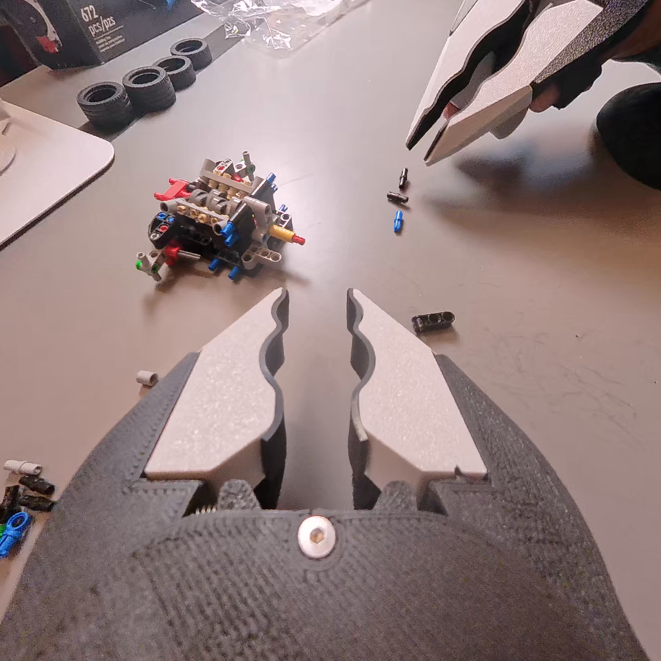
The camera sees point (122, 179) at a depth of 26 cm.
Seen from the camera, of point (352, 272) and point (256, 84) the further one is point (256, 84).
The camera sees point (362, 246) at a depth of 22 cm.
Comparing how far the short black beam seen at (432, 320) and point (131, 57) are from the camera, the farther is point (131, 57).
Point (218, 108) and the short black beam seen at (432, 320) are 30 cm apart.
Measured in 3D, the distance from point (362, 246) to point (131, 57) is 40 cm.
